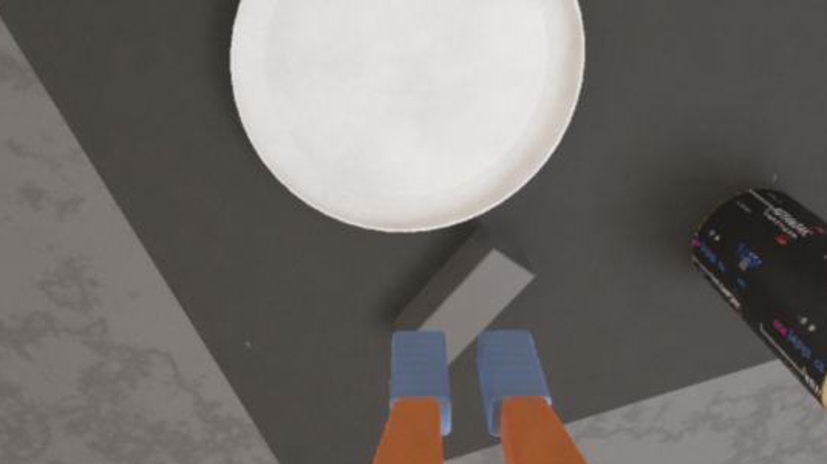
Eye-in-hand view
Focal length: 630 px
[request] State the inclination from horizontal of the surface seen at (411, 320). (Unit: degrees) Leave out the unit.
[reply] 90
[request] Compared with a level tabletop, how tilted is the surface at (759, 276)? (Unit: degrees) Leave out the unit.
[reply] 90
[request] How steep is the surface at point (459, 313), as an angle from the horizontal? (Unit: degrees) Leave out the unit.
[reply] 0
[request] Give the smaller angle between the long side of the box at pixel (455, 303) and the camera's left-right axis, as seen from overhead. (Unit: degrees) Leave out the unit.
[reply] 52
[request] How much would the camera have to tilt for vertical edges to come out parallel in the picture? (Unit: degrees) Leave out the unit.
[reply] 59
